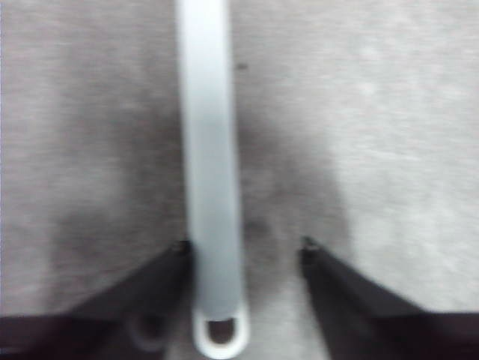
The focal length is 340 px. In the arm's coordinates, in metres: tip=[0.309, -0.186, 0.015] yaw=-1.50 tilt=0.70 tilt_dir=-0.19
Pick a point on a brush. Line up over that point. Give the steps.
Brush: at (210, 188)
Spot straight below the gripper: (241, 251)
Gap right in the image ~ -0.016 m
Gap up in the image ~ 0.020 m
Image right, in the arm's axes = (cos(yaw), sin(yaw)) = (cos(-1.50), sin(-1.50)) = (0.071, -0.997)
Image up, in the arm's axes = (-sin(yaw), cos(yaw)) = (0.997, 0.071)
Move = gap right * image right + gap up * image up = -0.016 * (0.071, -0.997) + 0.020 * (0.997, 0.071) = (0.019, 0.017) m
Goal = tip + move = (0.309, -0.186) + (0.019, 0.017) = (0.328, -0.169) m
Distance to move = sqrt(0.019**2 + 0.017**2) = 0.025 m
Lined up before the move (within 0.02 m)? 0.025 >= 0.02, so no
